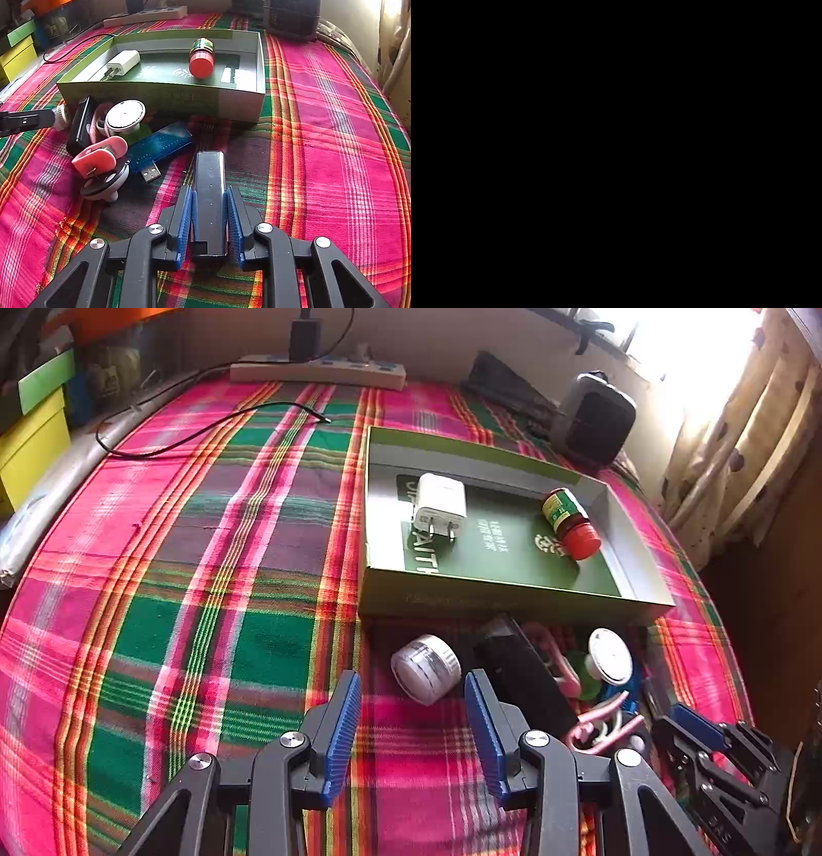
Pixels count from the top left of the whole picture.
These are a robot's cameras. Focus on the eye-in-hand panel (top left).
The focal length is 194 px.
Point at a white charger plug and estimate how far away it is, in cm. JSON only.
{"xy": [122, 63], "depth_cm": 22.3}
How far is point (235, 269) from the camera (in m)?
0.097
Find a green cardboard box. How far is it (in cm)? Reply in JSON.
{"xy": [158, 93], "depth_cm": 16.5}
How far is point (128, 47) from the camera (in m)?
0.279
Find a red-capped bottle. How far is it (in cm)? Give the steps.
Pixel: (201, 58)
Edge pixels: (188, 58), (214, 58)
Span in pixels = 214 - 188 = 26 px
Actual span ≈ 2.8 cm
Distance from the camera = focal length × actual span / span in pixels = 194 × 2.8 / 26 = 20.9 cm
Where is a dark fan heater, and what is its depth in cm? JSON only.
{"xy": [295, 6], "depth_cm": 27.8}
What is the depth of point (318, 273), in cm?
5.2
